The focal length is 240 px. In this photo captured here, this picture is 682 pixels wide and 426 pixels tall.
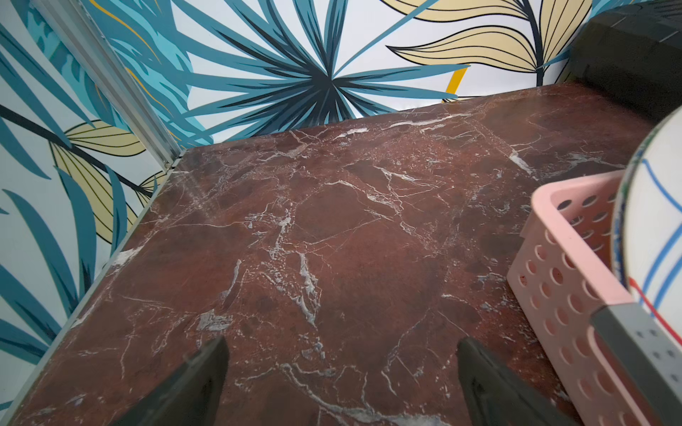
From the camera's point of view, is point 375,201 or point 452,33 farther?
point 452,33

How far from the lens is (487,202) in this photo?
243mm

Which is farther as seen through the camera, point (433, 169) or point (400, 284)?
point (433, 169)

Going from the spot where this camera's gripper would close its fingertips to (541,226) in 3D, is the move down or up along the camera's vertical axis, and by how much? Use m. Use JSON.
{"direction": "up", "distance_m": 0.043}

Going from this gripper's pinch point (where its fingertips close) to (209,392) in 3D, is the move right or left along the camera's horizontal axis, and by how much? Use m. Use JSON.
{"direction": "left", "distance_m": 0.046}

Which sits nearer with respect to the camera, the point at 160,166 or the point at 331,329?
the point at 331,329

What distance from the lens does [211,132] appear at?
1.430ft

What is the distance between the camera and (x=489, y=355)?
0.080 m

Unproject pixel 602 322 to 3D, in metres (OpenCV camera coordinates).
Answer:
(0.103, 0.041, 0.094)

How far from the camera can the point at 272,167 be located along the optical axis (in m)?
0.341

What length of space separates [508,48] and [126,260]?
1.931ft

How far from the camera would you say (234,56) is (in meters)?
0.358

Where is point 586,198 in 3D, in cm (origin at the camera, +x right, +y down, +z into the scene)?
(14.6, -0.8, 14.1)

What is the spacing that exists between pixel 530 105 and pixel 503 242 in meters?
0.254

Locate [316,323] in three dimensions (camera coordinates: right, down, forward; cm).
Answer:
(-1.9, 8.3, 18.9)

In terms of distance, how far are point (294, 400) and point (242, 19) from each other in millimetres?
417

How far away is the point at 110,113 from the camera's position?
0.364 meters

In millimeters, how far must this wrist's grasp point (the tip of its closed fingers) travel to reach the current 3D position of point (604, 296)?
108

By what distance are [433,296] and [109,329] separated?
28.4 centimetres

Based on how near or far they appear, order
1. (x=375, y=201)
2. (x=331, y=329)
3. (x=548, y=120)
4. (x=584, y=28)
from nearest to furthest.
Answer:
(x=331, y=329) < (x=375, y=201) < (x=548, y=120) < (x=584, y=28)

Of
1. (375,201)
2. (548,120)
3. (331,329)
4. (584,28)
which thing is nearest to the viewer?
(331,329)

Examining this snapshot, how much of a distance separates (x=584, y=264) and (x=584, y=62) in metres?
0.412

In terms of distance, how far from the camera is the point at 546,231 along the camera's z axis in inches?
4.86

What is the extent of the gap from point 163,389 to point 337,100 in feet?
1.352

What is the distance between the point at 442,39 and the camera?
36.0cm

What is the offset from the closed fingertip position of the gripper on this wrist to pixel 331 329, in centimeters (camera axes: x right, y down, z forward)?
(-0.7, 3.5, 9.0)

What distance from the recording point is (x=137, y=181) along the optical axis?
39.6cm
